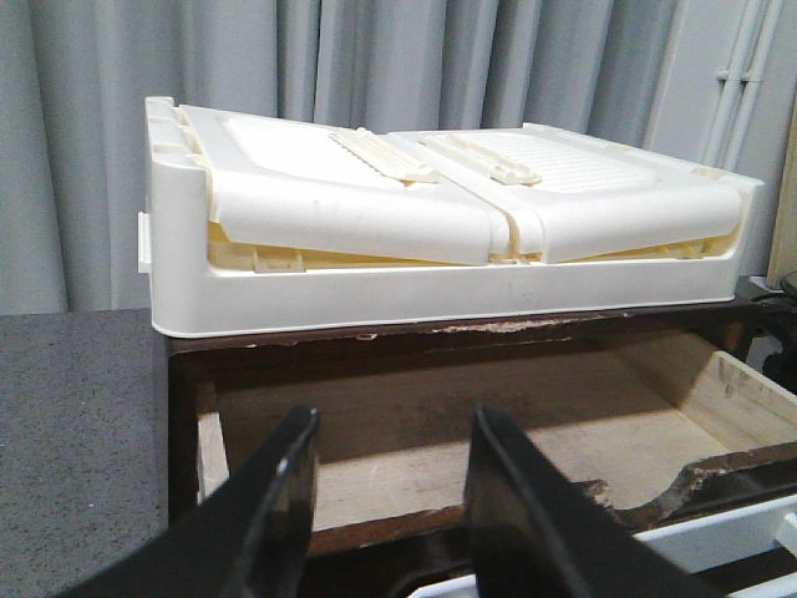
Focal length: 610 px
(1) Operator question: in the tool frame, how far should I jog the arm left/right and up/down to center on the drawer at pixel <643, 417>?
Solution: right 16.1 centimetres; down 15.4 centimetres
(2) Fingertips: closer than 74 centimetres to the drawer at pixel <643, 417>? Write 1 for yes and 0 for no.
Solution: 1
